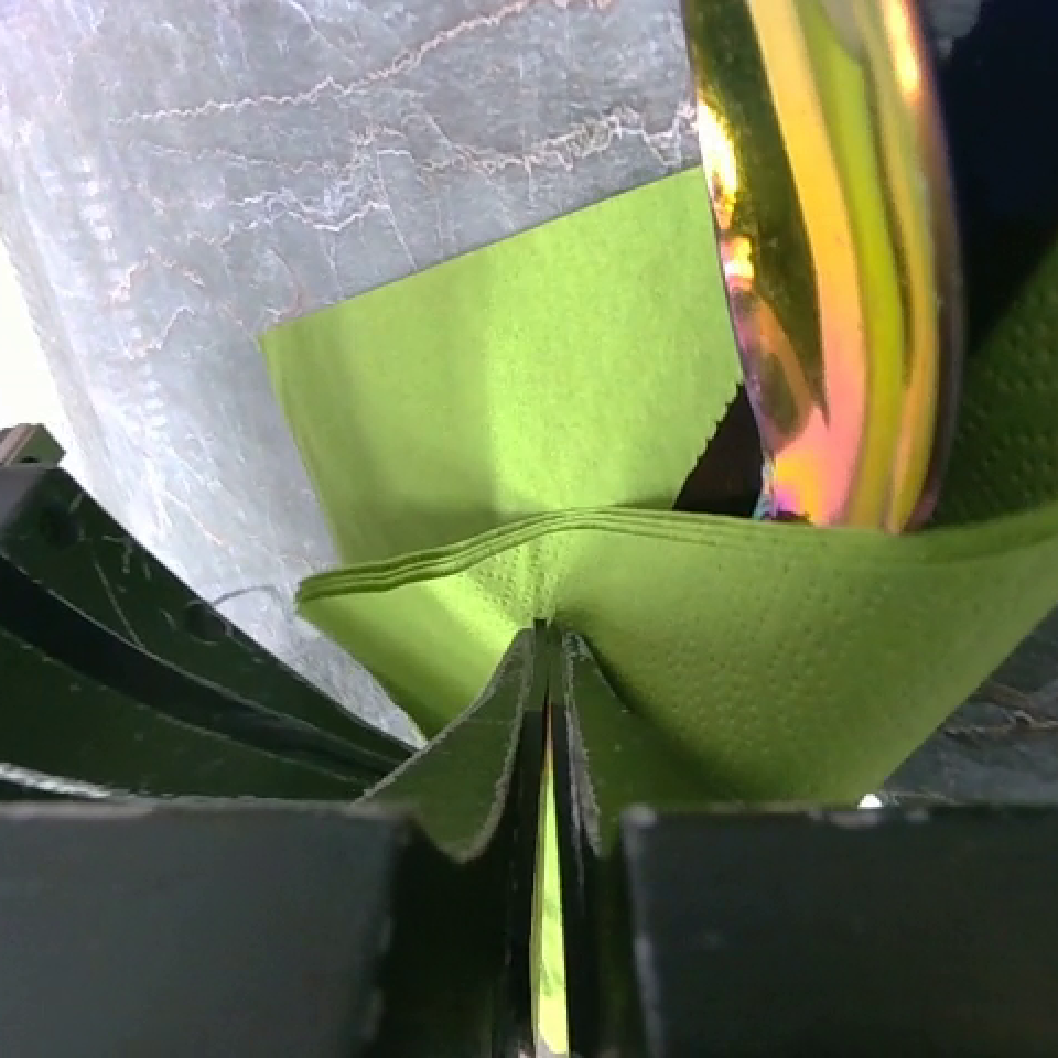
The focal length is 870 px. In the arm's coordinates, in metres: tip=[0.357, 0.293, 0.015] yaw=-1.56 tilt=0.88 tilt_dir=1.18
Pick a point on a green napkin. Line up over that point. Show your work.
Green napkin: at (501, 413)
Spot straight below the gripper: (573, 638)
Gap right in the picture ≈ -0.015 m
Gap up in the picture ≈ 0.038 m
Picture right, in the arm's axes = (cos(yaw), sin(yaw)) = (cos(-1.56), sin(-1.56)) = (0.011, -1.000)
Picture up, in the arm's axes = (-sin(yaw), cos(yaw)) = (1.000, 0.011)
Move = gap right * picture right + gap up * picture up = -0.015 * (0.011, -1.000) + 0.038 * (1.000, 0.011) = (0.038, 0.015) m
New position = tip + move = (0.357, 0.293) + (0.038, 0.015) = (0.395, 0.308) m
Distance to move = sqrt(0.038^2 + 0.015^2) = 0.041 m
Lined up to begin with (within 0.02 m)? 0.041 >= 0.02, so no
